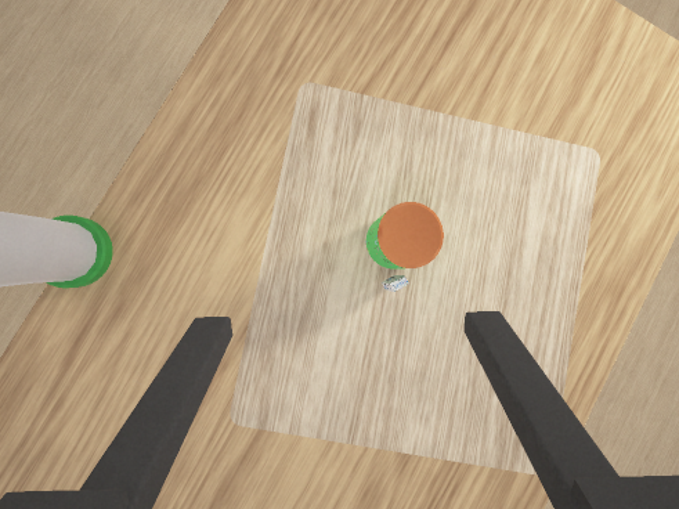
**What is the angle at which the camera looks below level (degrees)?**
86°

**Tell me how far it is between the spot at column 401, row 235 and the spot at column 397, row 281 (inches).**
3 in

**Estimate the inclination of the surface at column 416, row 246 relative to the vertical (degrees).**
90°

